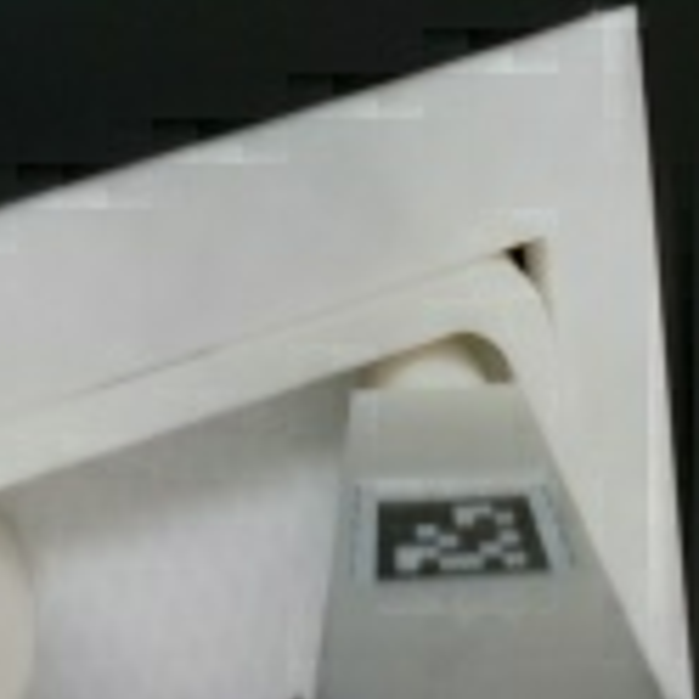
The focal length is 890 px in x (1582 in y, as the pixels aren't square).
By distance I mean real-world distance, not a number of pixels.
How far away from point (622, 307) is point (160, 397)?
0.288 feet

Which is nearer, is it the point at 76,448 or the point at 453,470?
the point at 453,470

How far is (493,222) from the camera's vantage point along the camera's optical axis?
165mm

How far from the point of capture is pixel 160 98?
19.3 cm

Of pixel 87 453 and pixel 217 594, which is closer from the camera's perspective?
pixel 87 453

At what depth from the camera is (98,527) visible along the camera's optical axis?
7.92 inches

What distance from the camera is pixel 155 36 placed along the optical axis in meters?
0.192

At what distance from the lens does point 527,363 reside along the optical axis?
0.168 meters

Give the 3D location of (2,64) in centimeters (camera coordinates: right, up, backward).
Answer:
(-7.2, 3.3, -19.3)

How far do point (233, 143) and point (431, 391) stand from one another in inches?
1.79

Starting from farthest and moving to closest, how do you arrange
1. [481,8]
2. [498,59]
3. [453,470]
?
[481,8], [498,59], [453,470]

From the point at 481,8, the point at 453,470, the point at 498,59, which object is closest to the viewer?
the point at 453,470

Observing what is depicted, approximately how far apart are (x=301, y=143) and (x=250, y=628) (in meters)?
0.069

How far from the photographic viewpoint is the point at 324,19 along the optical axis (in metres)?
0.191

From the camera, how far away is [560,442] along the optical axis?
0.169 metres

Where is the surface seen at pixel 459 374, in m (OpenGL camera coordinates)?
(0.021, -0.003, -0.172)

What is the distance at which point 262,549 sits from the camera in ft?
0.657

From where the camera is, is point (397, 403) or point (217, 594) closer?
point (397, 403)

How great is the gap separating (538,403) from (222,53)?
79mm

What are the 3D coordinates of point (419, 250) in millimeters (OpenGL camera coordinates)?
(13, 10, -166)

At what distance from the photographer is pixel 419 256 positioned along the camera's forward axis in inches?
6.55

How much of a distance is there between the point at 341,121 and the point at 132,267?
0.041 meters

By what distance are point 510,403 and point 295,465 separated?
5.4 cm
